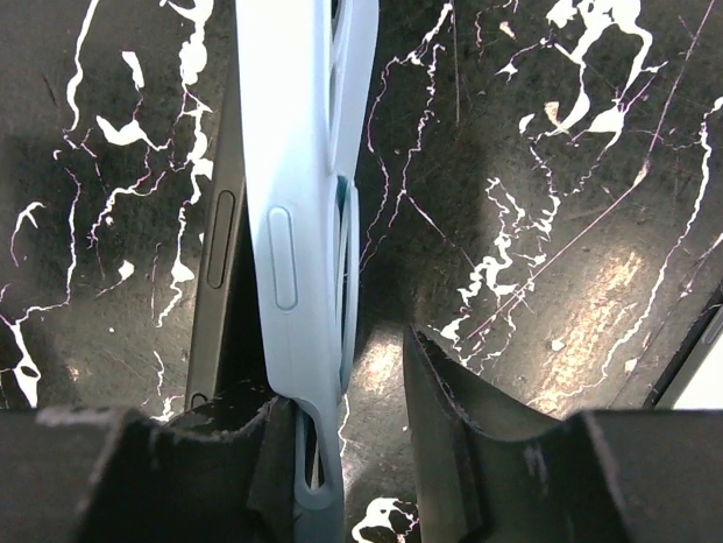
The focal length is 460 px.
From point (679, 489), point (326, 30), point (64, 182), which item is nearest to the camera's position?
point (679, 489)

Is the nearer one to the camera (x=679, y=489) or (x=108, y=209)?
(x=679, y=489)

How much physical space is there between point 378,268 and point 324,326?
0.076 m

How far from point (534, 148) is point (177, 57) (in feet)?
0.373

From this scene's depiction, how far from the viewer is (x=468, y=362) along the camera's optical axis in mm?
163

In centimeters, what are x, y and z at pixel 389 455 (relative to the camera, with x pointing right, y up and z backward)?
(1.1, -7.2, -17.8)

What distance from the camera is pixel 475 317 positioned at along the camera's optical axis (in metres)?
0.157

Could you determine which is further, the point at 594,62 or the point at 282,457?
the point at 594,62

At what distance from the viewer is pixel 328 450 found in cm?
9.4

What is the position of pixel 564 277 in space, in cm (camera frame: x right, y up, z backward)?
(6.7, -0.2, -15.0)

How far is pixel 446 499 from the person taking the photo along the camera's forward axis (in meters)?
0.071

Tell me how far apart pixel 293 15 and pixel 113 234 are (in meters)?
0.125

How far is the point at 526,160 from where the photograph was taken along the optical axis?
140 millimetres

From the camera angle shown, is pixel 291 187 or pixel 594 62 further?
pixel 594 62

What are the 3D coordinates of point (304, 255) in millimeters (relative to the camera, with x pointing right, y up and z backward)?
(-10, 3, -77)

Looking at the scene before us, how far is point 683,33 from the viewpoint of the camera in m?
0.126

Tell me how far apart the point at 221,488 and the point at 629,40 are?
150 millimetres

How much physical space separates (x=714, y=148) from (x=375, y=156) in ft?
0.333

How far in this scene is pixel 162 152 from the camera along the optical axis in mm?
150

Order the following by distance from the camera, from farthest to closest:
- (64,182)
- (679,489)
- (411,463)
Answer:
(411,463)
(64,182)
(679,489)

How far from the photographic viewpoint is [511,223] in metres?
0.146

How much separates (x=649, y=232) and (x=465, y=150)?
0.065 meters

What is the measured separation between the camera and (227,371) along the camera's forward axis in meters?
0.092
